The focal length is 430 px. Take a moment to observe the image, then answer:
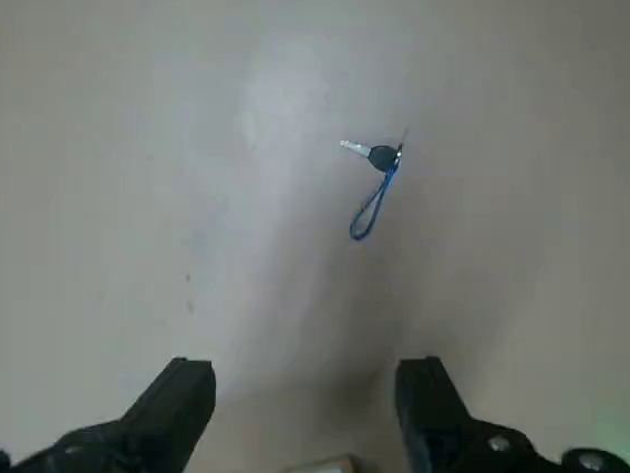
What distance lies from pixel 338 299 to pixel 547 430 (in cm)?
32.5

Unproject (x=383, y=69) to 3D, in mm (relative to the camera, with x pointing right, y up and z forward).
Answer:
(74, 179, 452)

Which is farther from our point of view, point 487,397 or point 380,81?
point 487,397

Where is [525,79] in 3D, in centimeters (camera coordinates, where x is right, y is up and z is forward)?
(23.0, 17.2, 45.3)

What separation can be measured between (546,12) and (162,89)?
417mm

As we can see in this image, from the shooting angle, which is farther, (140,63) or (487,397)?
(487,397)

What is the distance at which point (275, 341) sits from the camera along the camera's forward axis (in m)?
0.512

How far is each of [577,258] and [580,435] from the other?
239 mm

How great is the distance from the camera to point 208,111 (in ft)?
1.517

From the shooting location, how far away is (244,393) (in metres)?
0.525

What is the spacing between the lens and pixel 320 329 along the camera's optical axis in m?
0.509

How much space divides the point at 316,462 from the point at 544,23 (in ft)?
1.891

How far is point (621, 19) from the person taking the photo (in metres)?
0.441

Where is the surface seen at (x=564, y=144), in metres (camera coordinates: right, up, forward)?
(0.281, 0.104, 0.466)

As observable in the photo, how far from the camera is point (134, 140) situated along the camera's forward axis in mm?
469

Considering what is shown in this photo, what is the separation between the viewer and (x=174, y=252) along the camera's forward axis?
0.492 m

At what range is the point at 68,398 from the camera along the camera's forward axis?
0.527 meters

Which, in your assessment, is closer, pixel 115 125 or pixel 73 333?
pixel 115 125

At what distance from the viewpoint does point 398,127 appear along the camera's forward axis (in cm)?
46.4

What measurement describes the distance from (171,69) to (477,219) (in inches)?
14.72

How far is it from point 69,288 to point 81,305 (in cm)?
2.3
